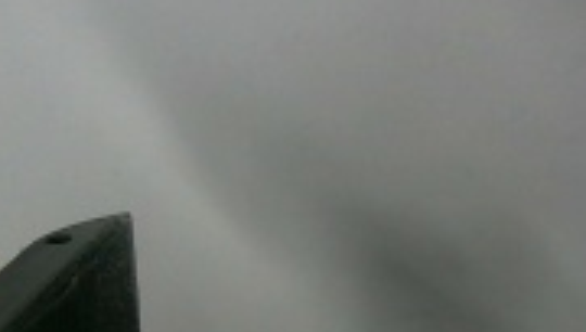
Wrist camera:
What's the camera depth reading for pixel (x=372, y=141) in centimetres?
approx. 13.5 centimetres
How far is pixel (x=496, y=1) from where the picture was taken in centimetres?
approx. 12.8 centimetres
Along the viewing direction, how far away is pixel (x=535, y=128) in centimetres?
approx. 13.1 centimetres
